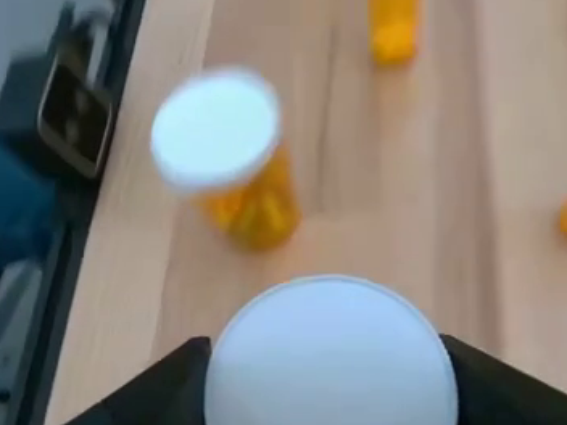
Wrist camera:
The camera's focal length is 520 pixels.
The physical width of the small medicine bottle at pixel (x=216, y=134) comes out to 1.7 in.
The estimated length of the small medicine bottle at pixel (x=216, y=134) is 2.7 in.
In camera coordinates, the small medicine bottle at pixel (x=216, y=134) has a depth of 6.9 in.
